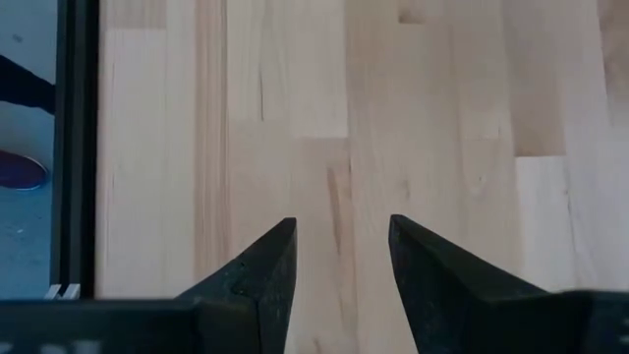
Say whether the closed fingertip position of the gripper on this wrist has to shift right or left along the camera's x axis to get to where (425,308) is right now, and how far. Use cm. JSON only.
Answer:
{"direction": "right", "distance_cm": 1.7}

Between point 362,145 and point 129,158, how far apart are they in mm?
177

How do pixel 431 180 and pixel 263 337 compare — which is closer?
pixel 263 337

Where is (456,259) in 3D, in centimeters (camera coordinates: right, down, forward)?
(3.3, 1.9, 7.3)

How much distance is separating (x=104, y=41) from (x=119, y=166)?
97mm

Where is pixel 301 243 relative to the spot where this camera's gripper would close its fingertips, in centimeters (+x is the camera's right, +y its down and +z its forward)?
(-1.9, 3.1, 13.4)

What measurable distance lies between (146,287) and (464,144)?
269 millimetres

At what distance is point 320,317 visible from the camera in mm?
240

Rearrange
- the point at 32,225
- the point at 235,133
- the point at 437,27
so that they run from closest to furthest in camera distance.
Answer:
the point at 235,133 → the point at 437,27 → the point at 32,225

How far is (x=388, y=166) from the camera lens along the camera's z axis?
0.256 meters

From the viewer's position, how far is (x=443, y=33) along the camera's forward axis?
0.271 meters

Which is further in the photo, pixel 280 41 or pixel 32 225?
pixel 32 225

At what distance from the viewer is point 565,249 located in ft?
0.870

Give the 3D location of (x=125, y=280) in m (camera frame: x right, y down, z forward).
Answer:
(-0.134, 0.074, 0.228)

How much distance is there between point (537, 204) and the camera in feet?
0.872

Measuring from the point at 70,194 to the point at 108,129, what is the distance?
0.053 m

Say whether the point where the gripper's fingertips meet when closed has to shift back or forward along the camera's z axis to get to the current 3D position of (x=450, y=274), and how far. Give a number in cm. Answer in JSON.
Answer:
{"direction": "back", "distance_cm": 4.2}

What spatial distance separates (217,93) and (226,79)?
0.045ft

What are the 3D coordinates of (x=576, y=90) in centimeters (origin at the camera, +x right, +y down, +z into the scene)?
(23.2, -7.6, 27.9)

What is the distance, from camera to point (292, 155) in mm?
249

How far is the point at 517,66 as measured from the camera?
0.903 ft

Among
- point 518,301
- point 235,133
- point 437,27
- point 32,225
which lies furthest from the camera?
point 32,225

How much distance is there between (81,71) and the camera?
23.4 cm

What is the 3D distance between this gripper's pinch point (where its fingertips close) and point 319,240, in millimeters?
139

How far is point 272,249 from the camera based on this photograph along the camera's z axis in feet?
0.257

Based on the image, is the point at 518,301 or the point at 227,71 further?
the point at 227,71

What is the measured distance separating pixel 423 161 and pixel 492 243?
88mm
